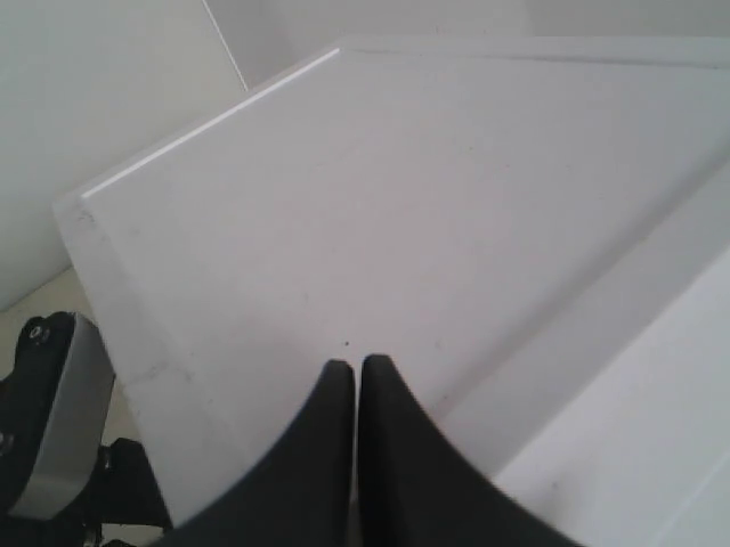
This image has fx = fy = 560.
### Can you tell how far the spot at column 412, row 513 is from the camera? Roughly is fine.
0.07 meters.

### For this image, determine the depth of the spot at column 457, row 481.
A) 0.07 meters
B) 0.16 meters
A

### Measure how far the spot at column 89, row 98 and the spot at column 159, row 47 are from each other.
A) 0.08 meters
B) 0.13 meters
B

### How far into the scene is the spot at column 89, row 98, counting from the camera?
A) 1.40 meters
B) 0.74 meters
B

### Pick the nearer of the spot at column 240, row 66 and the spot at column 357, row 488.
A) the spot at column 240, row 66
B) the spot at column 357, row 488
B

